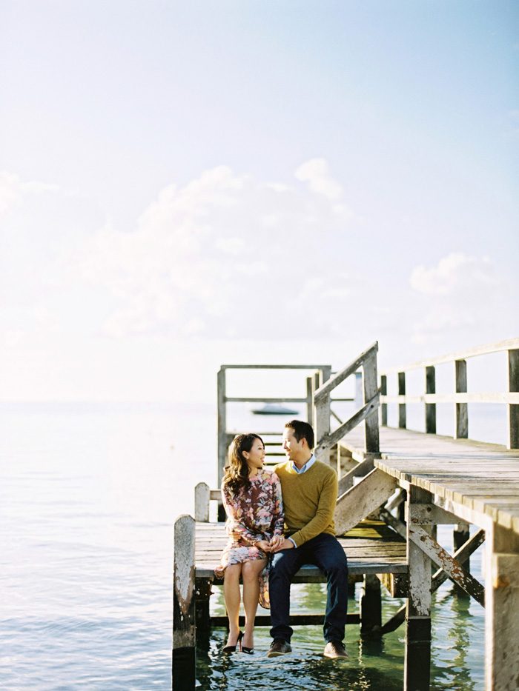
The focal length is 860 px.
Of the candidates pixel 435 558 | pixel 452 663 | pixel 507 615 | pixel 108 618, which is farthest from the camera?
pixel 108 618

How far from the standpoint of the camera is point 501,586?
4281 millimetres

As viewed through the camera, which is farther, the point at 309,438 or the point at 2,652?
the point at 2,652

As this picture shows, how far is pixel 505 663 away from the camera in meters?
4.34

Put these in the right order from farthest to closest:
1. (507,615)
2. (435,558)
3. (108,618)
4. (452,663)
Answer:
(108,618) > (452,663) > (435,558) > (507,615)

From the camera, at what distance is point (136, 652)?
10.4 meters

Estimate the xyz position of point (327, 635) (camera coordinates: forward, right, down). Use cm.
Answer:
(629, 50, 213)

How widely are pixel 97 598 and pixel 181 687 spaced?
6.97 metres

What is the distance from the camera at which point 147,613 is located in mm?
12273

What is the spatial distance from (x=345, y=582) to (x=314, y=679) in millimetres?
2748

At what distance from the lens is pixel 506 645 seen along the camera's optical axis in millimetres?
4328

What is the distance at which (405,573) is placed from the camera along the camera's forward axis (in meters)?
7.07

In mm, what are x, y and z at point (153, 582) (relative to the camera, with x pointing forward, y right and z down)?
(14656, -1803, 4050)

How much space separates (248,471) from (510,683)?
2.83 m

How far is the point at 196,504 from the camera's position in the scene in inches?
383

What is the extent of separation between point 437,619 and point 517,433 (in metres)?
3.38

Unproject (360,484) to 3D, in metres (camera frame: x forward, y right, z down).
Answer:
(7.97, 0.94, 1.29)

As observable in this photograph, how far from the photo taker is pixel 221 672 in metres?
9.04

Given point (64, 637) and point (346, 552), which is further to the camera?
point (64, 637)

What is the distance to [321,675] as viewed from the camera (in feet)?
29.3

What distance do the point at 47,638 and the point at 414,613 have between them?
239 inches

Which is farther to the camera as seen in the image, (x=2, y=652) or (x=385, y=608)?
(x=385, y=608)

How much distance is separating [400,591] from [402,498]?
222 inches
